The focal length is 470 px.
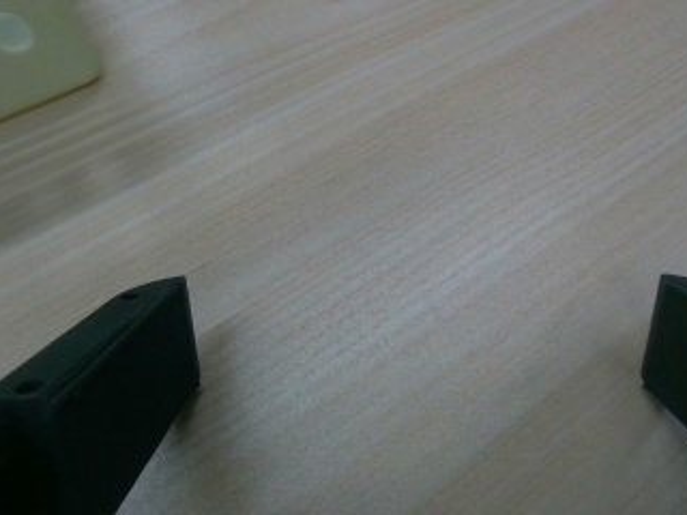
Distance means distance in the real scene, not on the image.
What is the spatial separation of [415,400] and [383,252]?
0.036 meters

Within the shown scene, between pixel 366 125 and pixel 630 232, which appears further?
pixel 366 125

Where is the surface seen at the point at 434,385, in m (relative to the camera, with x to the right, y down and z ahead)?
(0.019, 0.027, 0.097)

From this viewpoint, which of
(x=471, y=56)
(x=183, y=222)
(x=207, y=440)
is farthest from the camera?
(x=471, y=56)

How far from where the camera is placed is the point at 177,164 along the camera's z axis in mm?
130

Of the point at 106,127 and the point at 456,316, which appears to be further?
the point at 106,127

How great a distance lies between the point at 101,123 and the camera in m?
0.139

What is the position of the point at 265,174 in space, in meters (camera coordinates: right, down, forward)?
(-0.020, -0.022, 0.126)

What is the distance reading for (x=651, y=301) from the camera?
10.2cm

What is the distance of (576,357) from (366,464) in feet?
0.165

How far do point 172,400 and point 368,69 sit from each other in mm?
109

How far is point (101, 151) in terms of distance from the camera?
0.133 m

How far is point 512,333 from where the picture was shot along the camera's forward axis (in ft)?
0.331

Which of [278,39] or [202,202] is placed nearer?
[202,202]

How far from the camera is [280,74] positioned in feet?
0.474

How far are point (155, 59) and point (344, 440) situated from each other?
0.128m

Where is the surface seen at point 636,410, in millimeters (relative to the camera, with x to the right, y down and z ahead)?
(61, 32, 91)

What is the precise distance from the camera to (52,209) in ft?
0.411

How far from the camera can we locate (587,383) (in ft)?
0.311

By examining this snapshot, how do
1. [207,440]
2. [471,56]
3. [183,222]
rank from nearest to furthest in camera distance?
1. [207,440]
2. [183,222]
3. [471,56]

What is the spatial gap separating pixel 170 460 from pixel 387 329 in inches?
2.00

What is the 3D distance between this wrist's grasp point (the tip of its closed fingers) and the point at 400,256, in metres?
0.009

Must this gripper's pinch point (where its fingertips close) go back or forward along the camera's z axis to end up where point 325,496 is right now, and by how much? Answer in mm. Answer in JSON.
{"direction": "back", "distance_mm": 23}

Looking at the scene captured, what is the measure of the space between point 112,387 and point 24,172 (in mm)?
94

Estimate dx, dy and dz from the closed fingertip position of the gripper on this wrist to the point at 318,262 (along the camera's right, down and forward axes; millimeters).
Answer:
(-25, -6, 0)

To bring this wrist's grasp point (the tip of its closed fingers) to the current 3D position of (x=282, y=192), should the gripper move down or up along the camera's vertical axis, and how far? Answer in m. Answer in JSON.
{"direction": "up", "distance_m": 0.025}

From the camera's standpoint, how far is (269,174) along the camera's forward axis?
126 mm
